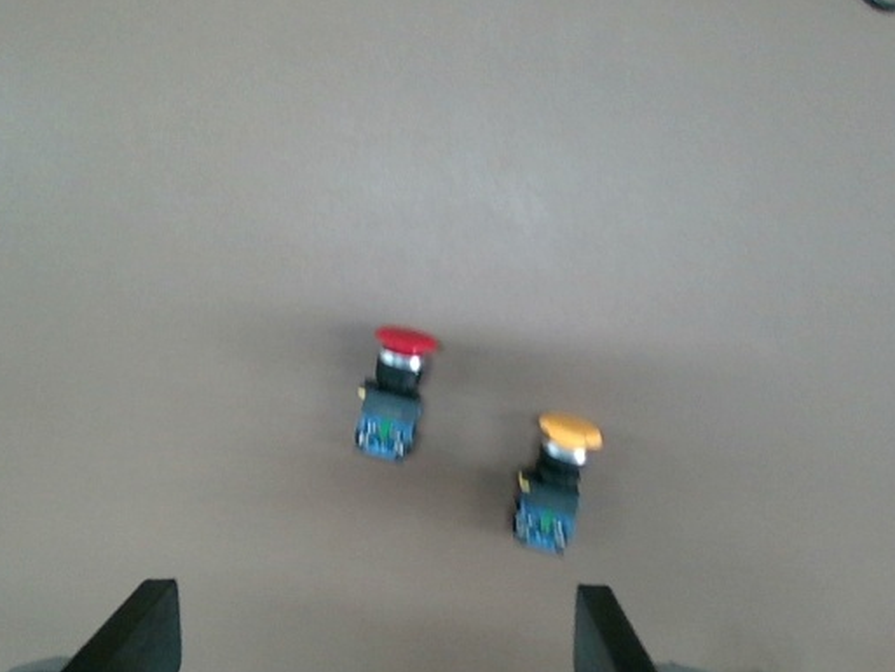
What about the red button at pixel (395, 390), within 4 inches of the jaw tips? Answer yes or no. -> no
